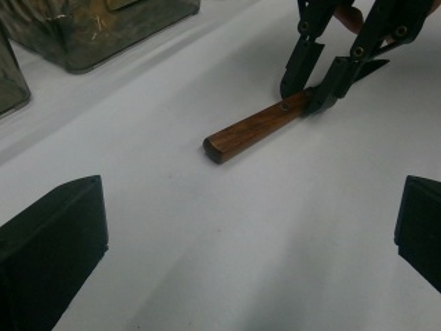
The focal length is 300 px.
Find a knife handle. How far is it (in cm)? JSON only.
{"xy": [255, 127], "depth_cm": 18.4}
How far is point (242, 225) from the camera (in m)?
0.149
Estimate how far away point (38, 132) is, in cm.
17.0
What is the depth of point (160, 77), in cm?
21.8
